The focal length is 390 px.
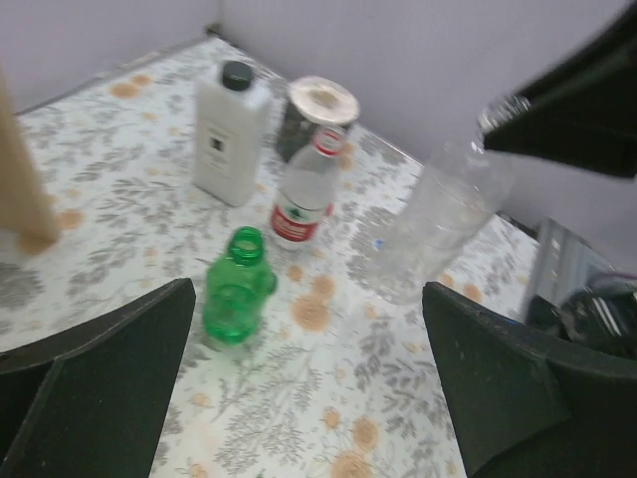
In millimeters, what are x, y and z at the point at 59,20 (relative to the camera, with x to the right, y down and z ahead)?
(-336, -297, 515)

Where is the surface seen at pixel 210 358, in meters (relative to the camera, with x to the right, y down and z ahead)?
(-0.103, 0.119, 0.402)

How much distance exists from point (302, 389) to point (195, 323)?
13.4 cm

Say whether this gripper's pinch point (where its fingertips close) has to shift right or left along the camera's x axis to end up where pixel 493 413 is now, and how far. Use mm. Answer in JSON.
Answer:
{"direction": "right", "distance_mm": 45}

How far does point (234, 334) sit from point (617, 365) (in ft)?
1.132

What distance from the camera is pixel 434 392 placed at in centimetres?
44.5

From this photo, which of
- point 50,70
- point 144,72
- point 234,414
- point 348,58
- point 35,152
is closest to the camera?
point 234,414

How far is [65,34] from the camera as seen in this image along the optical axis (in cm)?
53.3

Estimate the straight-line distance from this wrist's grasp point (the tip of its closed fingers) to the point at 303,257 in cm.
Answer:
35.9

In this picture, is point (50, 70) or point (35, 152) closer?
point (35, 152)

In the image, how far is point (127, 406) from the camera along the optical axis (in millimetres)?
99

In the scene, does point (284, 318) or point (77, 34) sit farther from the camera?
point (77, 34)

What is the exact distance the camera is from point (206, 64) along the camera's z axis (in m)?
0.702

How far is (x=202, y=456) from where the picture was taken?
0.350 metres

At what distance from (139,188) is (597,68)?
478 millimetres

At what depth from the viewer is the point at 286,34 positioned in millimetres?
742

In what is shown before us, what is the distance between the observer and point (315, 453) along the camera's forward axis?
1.232 ft

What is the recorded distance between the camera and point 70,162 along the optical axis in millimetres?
499

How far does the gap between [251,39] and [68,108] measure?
1.297 ft

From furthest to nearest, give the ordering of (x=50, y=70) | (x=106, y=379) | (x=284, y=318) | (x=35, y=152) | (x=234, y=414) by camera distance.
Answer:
(x=50, y=70)
(x=35, y=152)
(x=284, y=318)
(x=234, y=414)
(x=106, y=379)

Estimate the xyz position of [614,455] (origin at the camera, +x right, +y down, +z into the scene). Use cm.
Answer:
(4.6, 3.2, 5.9)

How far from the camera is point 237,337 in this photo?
15.47 inches

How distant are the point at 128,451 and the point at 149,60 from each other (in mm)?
718

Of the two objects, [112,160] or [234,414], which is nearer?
[234,414]

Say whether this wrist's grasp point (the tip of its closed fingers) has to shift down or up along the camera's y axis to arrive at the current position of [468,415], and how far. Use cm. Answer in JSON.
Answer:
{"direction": "down", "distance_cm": 3.0}

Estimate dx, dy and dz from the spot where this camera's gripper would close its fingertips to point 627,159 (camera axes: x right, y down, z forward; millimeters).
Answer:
(181, -65, 69)

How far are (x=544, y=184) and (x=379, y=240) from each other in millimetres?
329
